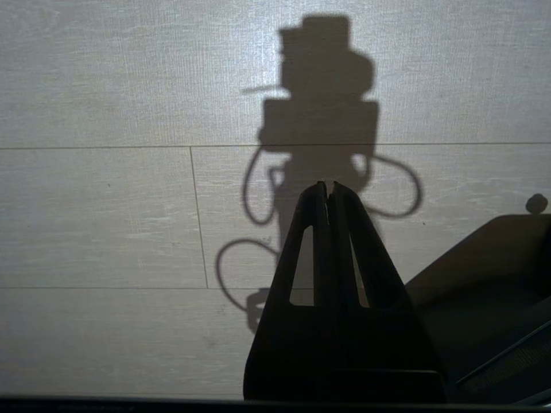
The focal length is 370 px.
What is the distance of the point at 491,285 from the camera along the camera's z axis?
481 millimetres

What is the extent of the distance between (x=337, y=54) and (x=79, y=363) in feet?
1.897

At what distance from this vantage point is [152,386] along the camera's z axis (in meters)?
0.589

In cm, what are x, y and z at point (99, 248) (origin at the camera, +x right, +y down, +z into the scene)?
(-23.2, 5.5, 50.1)

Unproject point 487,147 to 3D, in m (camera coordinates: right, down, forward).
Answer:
(0.246, -0.069, 0.419)

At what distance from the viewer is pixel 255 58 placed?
401 millimetres

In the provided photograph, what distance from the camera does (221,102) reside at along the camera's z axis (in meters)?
0.420

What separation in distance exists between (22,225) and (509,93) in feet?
2.013

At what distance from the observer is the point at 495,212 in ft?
1.467

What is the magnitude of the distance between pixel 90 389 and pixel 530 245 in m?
0.681

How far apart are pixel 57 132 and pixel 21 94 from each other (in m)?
0.054

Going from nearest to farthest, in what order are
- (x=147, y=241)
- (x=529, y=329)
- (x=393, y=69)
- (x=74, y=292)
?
(x=529, y=329) → (x=393, y=69) → (x=147, y=241) → (x=74, y=292)

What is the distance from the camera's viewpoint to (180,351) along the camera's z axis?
55.8cm

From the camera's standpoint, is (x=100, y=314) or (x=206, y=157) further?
(x=100, y=314)

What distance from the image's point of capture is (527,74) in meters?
0.388

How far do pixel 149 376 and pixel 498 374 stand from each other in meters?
0.493

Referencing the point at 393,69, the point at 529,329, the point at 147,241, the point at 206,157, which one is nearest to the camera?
the point at 529,329

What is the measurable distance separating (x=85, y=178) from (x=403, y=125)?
15.15 inches

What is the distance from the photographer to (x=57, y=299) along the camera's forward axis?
0.538m

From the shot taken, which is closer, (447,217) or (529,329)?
(529,329)

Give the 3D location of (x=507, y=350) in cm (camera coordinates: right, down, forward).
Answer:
(19.1, 11.9, 29.3)

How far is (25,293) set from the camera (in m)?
0.539

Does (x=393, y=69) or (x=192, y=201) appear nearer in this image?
(x=393, y=69)
